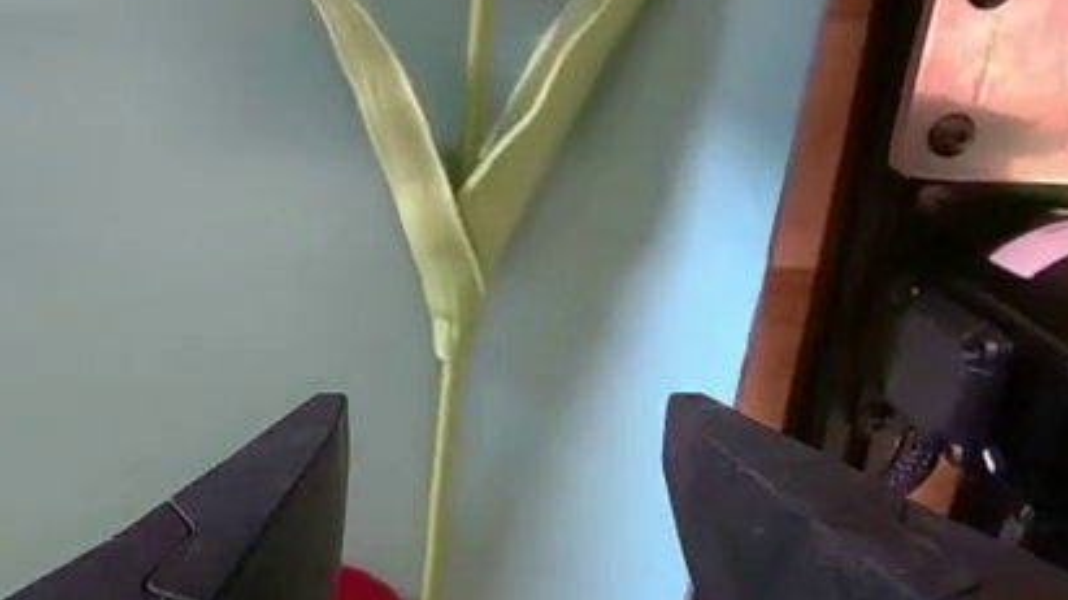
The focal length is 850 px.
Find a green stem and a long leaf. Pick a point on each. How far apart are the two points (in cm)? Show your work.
Green stem: at (479, 66), depth ≈ 19.5 cm
Long leaf: at (588, 29), depth ≈ 18.4 cm
Difference in the image plane ≈ 2.4 cm
Depth difference = 19.5 − 18.4 = 1.1 cm
Straight-line distance = √(difference in the image plane² + depth difference²) = √(2.4² + 1.1²) = 2.6 cm
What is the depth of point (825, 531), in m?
0.072
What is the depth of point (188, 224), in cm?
21.7
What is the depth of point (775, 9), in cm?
18.4
